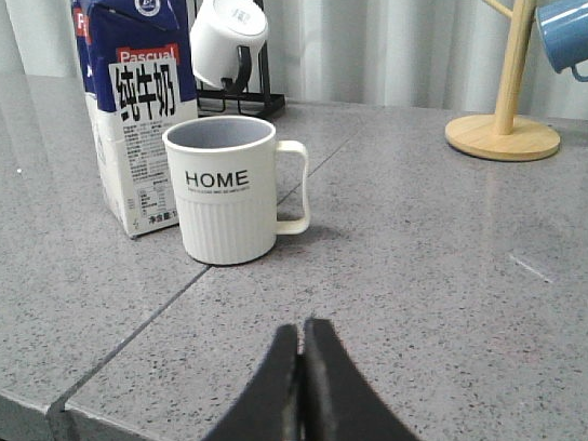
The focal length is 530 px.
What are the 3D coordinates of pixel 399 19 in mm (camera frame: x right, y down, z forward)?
(147, -280, 743)

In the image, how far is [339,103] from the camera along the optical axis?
802 millimetres

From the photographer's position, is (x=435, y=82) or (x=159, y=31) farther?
(x=435, y=82)

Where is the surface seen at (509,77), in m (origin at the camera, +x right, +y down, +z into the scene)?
(0.236, -0.157, 0.583)

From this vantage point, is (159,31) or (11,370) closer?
(11,370)

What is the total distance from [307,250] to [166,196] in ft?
0.43

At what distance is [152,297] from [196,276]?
36 millimetres

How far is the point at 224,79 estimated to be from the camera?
68.2 cm

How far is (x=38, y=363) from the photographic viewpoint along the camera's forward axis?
1.063ft

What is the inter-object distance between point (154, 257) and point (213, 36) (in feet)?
1.05

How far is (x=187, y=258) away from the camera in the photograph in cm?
42.2

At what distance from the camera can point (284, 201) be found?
1.673ft

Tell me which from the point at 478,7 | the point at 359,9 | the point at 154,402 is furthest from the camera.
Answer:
the point at 359,9

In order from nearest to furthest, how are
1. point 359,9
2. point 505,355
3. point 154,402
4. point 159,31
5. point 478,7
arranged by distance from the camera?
point 154,402
point 505,355
point 159,31
point 478,7
point 359,9

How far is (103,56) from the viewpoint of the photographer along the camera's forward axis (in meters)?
0.39

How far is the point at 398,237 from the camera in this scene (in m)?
0.44

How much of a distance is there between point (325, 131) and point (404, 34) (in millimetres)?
194

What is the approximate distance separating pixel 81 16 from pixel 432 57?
53.1 centimetres

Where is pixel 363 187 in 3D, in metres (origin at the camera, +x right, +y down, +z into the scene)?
(0.070, -0.033, 0.531)

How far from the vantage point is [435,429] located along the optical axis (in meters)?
0.27

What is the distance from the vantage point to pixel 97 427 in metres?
0.29

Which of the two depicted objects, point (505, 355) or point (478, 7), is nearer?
point (505, 355)

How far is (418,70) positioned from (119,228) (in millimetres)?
503
